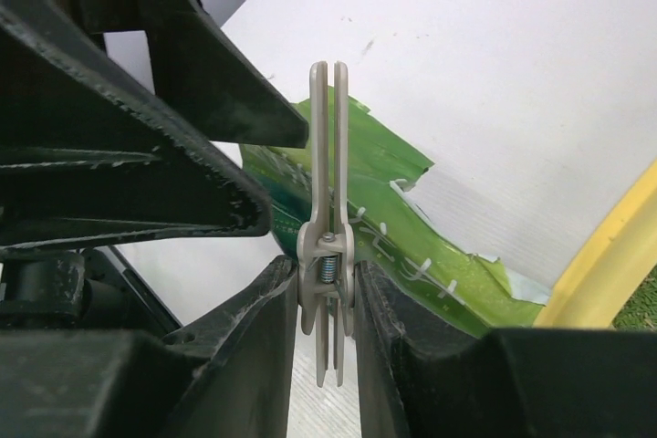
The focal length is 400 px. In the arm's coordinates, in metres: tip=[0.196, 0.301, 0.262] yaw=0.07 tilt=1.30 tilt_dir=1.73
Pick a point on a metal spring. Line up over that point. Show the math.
Metal spring: at (328, 260)
Spot straight below the gripper: (326, 265)
Offset right in the picture ≈ 0.003 m
Offset up in the picture ≈ -0.001 m
Picture right, in the arm's axes = (cos(yaw), sin(yaw)) = (cos(0.07), sin(0.07)) = (0.998, 0.070)
Picture up, in the arm's axes = (-sin(yaw), cos(yaw)) = (-0.070, 0.998)
Move = offset right × picture right + offset up × picture up = 0.003 × (0.998, 0.070) + (-0.001) × (-0.070, 0.998) = (0.003, -0.001) m
New position = tip + move = (0.196, 0.301) + (0.003, -0.001) = (0.199, 0.300) m
Length of the move = √(0.003² + (-0.001)²) = 0.003 m
Lined up before moving (within 0.02 m)? 0.003 < 0.02, so yes
